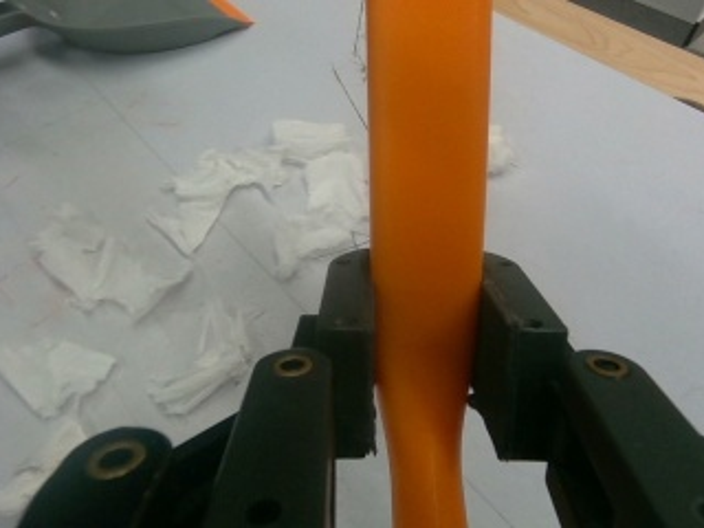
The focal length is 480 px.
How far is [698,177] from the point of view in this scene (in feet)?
0.92

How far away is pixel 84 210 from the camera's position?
0.981ft

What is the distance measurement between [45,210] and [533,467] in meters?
0.31

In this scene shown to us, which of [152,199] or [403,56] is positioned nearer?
[403,56]

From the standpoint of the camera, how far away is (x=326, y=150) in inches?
12.03

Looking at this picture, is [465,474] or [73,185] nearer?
[465,474]

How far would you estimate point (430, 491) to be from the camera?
98 millimetres

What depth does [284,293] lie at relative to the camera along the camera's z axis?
25.3 centimetres

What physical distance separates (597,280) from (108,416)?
24.8cm

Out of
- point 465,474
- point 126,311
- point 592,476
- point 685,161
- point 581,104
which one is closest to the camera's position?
point 592,476

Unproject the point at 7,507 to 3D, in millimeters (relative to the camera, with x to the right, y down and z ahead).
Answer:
(-141, 100, 204)

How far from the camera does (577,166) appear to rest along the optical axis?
0.29 meters

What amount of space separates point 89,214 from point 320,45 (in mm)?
217

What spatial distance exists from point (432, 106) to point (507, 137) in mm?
250

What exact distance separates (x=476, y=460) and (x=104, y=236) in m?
0.24

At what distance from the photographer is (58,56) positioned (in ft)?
1.30

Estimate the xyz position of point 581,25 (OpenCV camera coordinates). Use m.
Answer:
(0.206, -0.214, 0.414)

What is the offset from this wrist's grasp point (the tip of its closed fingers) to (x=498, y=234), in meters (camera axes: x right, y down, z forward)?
(0.068, -0.023, 0.153)

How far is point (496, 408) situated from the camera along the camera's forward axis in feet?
0.27

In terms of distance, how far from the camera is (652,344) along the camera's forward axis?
0.22m

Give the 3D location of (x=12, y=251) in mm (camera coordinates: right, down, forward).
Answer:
(-194, -7, 283)

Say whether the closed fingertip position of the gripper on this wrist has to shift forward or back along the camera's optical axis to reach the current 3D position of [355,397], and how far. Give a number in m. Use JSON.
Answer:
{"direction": "back", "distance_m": 0.034}

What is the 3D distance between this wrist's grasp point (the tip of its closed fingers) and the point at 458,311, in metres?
0.02

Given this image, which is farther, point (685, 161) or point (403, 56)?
point (685, 161)

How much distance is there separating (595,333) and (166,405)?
20.6 centimetres

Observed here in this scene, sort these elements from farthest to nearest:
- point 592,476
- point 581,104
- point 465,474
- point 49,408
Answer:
point 581,104, point 49,408, point 465,474, point 592,476

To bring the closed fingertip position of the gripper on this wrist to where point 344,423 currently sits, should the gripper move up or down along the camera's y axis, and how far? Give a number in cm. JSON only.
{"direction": "down", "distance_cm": 2.0}
